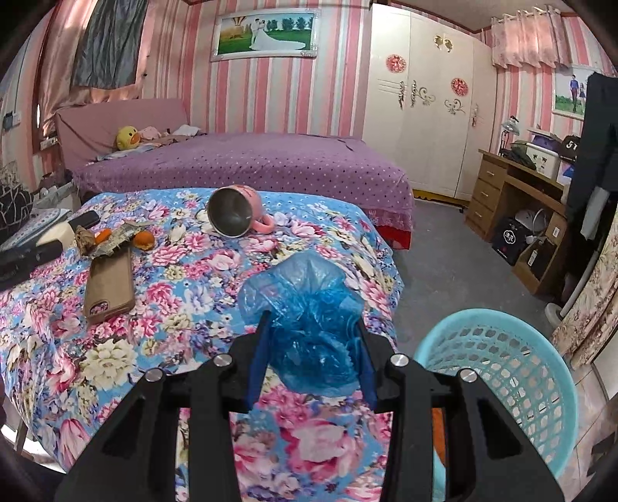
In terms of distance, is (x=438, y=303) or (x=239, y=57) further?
(x=239, y=57)

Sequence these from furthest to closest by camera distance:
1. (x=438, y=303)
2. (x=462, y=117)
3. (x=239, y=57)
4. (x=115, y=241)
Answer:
(x=239, y=57), (x=462, y=117), (x=438, y=303), (x=115, y=241)

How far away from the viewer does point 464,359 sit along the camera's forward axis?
0.26 meters

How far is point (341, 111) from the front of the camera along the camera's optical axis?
98.65 inches

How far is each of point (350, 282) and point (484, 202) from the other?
2.09 metres

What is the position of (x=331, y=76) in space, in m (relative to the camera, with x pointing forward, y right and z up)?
(2.269, 0.258, 2.118)

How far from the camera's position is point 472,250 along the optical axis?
1481 mm

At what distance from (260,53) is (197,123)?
1245 mm

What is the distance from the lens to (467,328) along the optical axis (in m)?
0.24

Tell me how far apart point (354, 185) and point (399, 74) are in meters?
1.79

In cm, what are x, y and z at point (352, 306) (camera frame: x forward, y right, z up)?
(10.7, 2.0, -2.4)

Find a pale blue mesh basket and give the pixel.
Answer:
[502, 371]

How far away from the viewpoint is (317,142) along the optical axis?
1660mm

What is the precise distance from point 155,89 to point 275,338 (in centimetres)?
313.2

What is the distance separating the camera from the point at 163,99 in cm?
196.0

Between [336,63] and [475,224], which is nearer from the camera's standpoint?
[475,224]

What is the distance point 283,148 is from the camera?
126.1 cm

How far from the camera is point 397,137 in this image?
6.829 feet
